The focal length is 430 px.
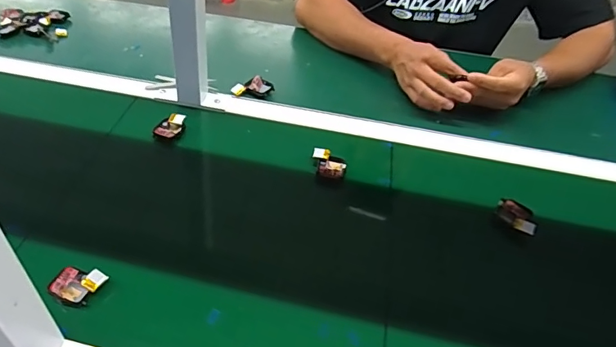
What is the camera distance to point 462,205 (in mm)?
818

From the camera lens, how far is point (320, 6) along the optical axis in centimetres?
84.4

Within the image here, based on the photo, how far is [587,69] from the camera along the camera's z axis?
0.84 metres

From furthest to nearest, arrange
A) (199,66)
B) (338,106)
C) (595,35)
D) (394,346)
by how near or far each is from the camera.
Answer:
(595,35), (338,106), (199,66), (394,346)

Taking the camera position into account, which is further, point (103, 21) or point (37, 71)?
point (103, 21)

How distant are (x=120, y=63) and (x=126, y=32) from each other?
109 mm

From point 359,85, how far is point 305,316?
47.3 centimetres

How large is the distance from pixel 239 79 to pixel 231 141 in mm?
128

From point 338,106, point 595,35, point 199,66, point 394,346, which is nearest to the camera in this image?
point 394,346

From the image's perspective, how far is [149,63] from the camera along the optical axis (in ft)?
2.50

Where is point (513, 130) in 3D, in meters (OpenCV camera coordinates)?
(0.313, -0.065, 0.729)

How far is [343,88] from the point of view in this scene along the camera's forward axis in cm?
77.9

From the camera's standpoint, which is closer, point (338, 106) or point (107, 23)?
point (338, 106)

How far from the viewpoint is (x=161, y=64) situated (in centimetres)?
76.3

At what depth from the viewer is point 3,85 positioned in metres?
0.64

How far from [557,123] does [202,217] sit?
0.64m

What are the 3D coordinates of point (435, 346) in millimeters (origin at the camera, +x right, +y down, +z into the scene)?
(123, 174, 444)

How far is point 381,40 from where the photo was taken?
794mm

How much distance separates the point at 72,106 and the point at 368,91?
493mm

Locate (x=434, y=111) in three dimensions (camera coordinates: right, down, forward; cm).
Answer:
(19.6, -9.8, 73.5)

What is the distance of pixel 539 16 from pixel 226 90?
0.66 metres

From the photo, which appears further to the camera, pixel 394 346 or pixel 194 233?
pixel 194 233

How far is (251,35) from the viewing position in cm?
85.9
